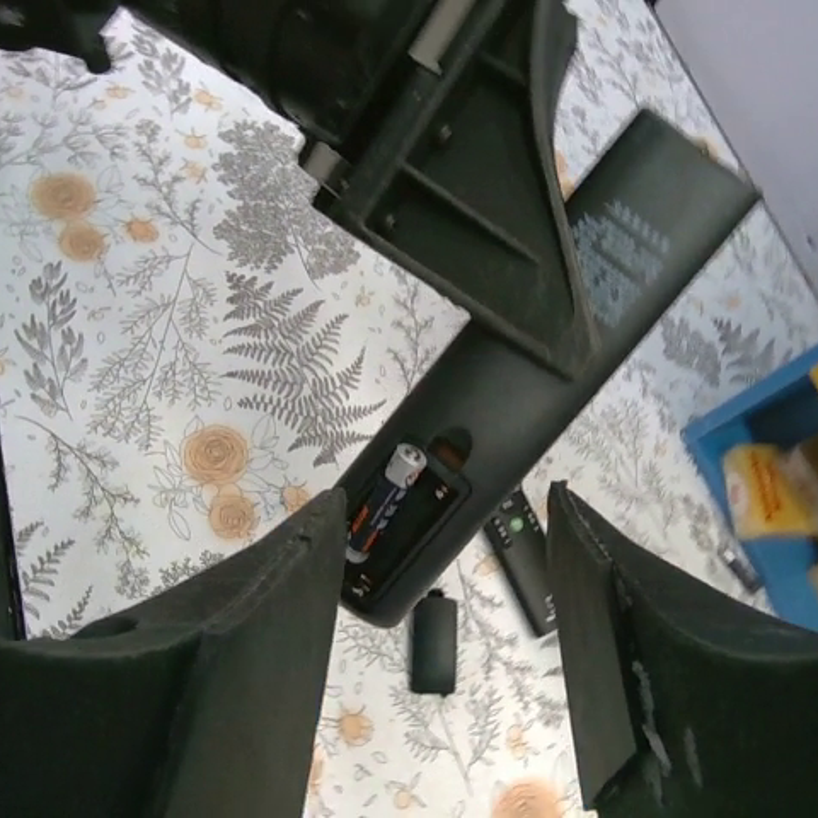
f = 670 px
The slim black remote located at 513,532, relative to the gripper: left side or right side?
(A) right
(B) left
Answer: A
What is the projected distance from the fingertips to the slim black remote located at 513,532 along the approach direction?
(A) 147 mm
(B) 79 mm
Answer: A
